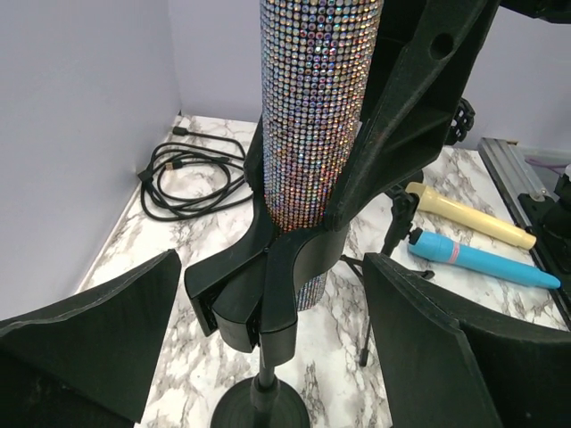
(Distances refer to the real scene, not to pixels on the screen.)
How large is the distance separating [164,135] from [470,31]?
724mm

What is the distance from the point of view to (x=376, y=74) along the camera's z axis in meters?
0.177

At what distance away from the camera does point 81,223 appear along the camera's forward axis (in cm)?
49.6

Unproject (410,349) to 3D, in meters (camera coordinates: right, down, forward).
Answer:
(0.034, 0.037, 0.097)

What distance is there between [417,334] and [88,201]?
53.1cm

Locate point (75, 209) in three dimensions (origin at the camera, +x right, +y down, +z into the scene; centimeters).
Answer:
(-29.3, -1.1, 47.8)

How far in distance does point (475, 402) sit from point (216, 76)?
2.762ft

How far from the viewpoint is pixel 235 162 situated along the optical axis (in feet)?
2.336

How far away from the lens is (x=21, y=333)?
0.221 ft

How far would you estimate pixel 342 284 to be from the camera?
1.740 ft

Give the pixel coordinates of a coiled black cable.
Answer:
[188, 174]

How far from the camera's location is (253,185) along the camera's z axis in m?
0.167

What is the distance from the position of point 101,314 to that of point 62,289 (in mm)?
469

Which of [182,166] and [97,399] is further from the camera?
[182,166]

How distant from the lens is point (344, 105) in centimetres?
12.1

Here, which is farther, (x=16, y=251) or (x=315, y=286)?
(x=16, y=251)

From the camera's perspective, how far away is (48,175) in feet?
1.371

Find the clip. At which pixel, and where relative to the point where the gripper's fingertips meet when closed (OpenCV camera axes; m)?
(260, 299), offset (-0.004, 0.013, -0.013)

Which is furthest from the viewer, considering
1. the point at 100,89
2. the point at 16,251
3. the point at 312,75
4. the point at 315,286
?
the point at 100,89
